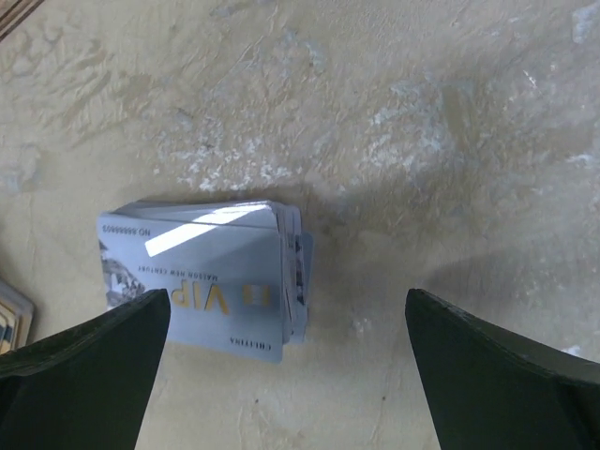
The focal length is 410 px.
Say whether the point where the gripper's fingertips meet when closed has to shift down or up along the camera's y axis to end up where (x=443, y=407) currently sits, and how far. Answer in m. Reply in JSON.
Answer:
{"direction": "down", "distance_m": 0.021}

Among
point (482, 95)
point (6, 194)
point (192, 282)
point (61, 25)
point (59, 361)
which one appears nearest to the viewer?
point (59, 361)

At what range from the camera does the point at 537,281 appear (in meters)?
0.15

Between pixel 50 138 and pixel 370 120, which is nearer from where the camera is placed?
pixel 370 120

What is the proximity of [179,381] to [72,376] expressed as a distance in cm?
14.5

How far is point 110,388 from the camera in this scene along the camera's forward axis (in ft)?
0.32

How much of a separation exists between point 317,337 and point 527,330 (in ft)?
0.27

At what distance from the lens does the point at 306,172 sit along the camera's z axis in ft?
0.54

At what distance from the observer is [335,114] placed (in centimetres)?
15.7

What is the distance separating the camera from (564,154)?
136mm

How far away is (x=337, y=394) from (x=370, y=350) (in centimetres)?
2.9

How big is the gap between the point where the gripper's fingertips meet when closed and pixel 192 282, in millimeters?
43

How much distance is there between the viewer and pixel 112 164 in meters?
0.20

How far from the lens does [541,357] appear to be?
84 millimetres

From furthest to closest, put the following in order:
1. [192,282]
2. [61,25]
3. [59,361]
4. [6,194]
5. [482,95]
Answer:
[6,194] → [61,25] → [192,282] → [482,95] → [59,361]

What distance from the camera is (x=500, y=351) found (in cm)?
8.7

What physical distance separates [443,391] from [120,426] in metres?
0.09

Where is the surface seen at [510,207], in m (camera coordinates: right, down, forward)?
(0.074, -0.006, 0.145)

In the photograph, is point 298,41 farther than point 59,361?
Yes

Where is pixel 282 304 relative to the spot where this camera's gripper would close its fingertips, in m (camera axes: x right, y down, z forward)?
(-0.001, 0.002, 0.008)

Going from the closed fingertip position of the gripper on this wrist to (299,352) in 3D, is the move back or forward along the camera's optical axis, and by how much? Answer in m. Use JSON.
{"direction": "forward", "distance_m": 0.038}

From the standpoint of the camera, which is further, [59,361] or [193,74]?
[193,74]

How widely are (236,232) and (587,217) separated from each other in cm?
12.2

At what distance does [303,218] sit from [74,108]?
126 mm

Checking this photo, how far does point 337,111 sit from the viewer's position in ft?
0.51

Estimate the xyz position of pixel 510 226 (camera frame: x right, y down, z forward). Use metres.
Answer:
(0.075, 0.001, 0.146)

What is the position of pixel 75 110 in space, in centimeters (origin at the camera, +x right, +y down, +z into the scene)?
(-11.0, -5.6, 19.5)
